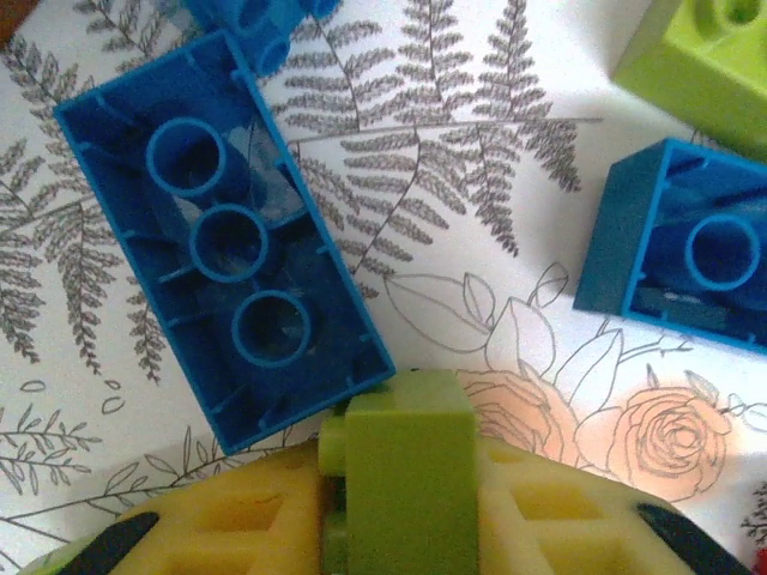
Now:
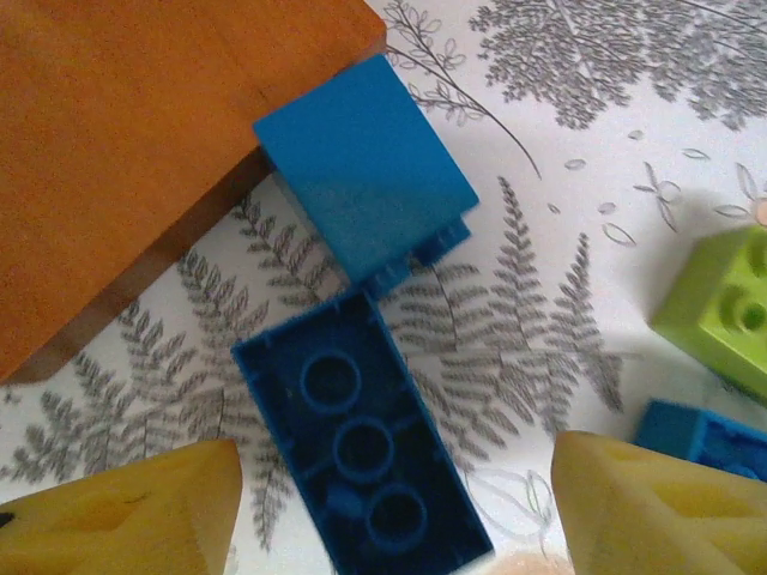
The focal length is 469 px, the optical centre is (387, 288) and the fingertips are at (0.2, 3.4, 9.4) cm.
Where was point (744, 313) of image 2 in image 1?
[731, 6]
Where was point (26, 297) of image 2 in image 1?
out of view
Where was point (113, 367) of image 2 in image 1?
out of view
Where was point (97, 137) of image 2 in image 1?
out of view
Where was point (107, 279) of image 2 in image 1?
out of view
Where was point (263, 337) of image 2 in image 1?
[92, 95]
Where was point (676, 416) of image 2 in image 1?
[640, 167]
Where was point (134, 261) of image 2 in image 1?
out of view
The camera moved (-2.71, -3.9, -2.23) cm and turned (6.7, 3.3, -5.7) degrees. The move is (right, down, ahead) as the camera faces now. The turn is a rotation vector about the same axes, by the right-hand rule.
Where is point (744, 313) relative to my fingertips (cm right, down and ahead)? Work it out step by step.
In image 1: (731, 6)
Lens distortion: small
Without the rotation = (731, 6) rotated by (-6.7, -3.3, 5.7) degrees = (695, 115)
Disparity in y = 115 - 313 = -198 px
Pixels from centre = 115 - 288 = -173 px
Depth = (focal length * move down - pixels from centre * move ahead) / disparity = (469 * (-3.9) - (-173) * (-2.23)) / (-198) = (-1829.1 - 385.79) / (-198) = -2214.89 / (-198) = 11.2 cm
Right of the camera: about 8.7 cm
Down from the camera: about 0.6 cm
Offset = (right, down, depth) - fingertips = (8.7, 0.6, 11.2) - (0.2, 3.4, 9.4) = (8.5, -2.8, 1.8) cm
Would closing now pinch that exact spot? no
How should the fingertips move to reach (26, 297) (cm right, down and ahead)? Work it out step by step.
In image 1: out of view, so can't triangulate
Estimated depth: about 9.8 cm
Right of the camera = (x - centre x) * depth / focal length = (26 - 387) * 9.8 / 469 = -7.5 cm
Down from the camera = (y - centre y) * depth / focal length = (297 - 288) * 9.8 / 469 = 0.2 cm
Offset = (right, down, depth) - fingertips = (-7.5, 0.2, 9.8) - (0.2, 3.4, 9.4) = (-7.7, -3.2, 0.4) cm
Would closing now pinch that exact spot? no
